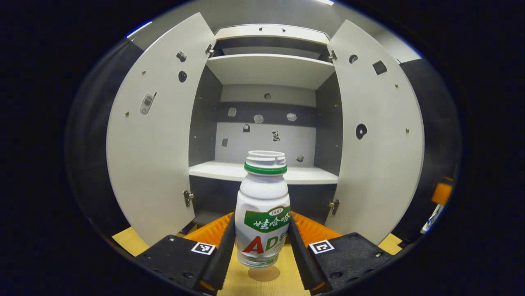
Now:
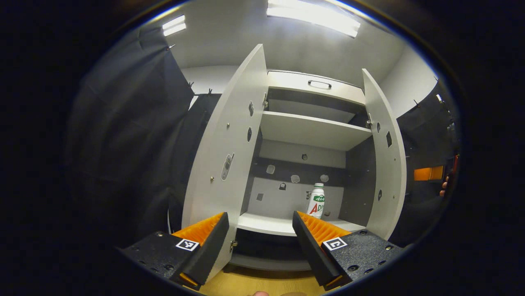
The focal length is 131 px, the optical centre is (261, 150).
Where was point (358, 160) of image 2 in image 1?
[327, 96]
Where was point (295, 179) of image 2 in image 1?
[259, 119]
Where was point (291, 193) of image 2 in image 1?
[256, 135]
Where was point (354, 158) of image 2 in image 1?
[323, 95]
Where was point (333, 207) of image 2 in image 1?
[306, 151]
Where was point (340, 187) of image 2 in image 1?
[312, 128]
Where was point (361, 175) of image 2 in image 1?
[331, 112]
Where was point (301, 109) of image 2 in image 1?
[258, 51]
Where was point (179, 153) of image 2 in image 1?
hidden
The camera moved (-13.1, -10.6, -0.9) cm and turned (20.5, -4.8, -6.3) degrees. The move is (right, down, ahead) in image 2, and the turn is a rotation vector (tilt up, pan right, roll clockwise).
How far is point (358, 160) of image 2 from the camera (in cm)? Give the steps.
In image 1: (327, 96)
Lens distortion: too large to triangulate
Depth by eye ≈ 51.9 cm
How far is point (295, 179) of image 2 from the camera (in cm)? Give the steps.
In image 1: (259, 119)
Lens distortion: too large to triangulate
Depth by eye ≈ 66.1 cm
